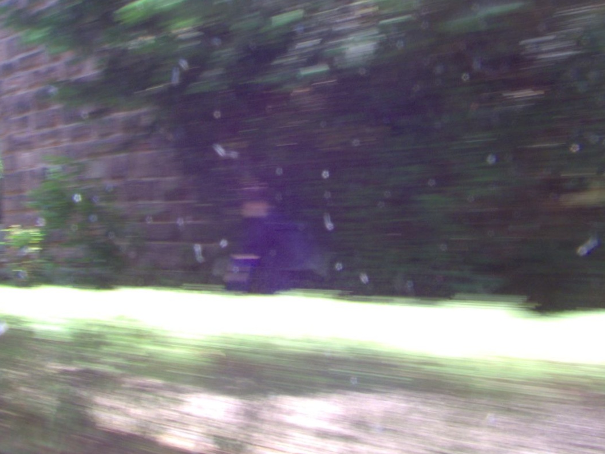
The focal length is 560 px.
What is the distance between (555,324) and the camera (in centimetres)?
695

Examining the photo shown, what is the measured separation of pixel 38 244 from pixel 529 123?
26.6 ft

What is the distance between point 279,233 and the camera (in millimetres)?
5157

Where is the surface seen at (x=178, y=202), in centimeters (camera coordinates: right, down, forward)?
(-228, -43, 1020)

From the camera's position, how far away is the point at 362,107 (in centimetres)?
593

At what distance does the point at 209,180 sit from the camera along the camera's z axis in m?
7.09

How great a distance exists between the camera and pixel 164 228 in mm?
10342

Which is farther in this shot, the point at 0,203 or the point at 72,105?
the point at 0,203

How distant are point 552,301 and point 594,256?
230cm

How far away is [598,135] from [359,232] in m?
2.33

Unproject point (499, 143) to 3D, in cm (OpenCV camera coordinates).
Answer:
(183, -74, 532)

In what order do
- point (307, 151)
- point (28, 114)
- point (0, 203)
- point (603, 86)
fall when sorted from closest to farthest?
point (603, 86) → point (307, 151) → point (28, 114) → point (0, 203)

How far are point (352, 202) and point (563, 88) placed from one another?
218 centimetres

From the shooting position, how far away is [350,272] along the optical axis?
638cm

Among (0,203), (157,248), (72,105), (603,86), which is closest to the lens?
(603,86)

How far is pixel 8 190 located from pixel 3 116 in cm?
165

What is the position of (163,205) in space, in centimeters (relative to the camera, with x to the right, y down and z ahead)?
(-258, -37, 1036)

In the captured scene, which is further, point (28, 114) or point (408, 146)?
point (28, 114)

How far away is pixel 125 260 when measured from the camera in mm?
8571

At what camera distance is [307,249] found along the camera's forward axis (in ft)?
16.7

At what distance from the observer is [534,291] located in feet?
23.8

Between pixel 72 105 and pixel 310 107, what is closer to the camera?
pixel 310 107

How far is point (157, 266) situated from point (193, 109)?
4549 millimetres
